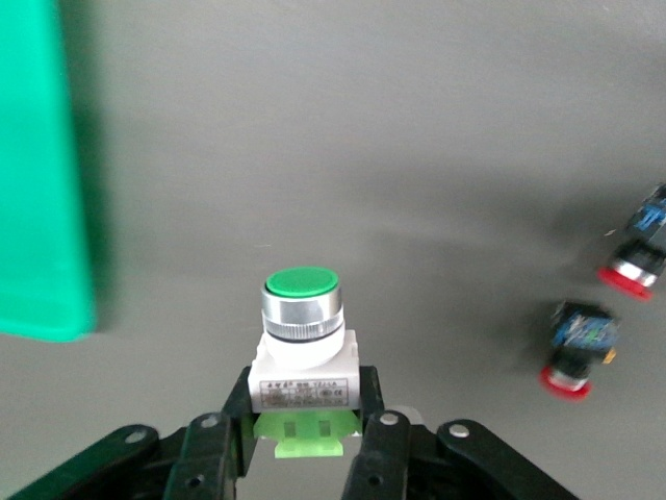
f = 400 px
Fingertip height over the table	18 cm.
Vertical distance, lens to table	30 cm.
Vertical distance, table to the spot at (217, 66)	0 cm.
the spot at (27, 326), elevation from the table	3 cm.
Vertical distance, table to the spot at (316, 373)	19 cm.
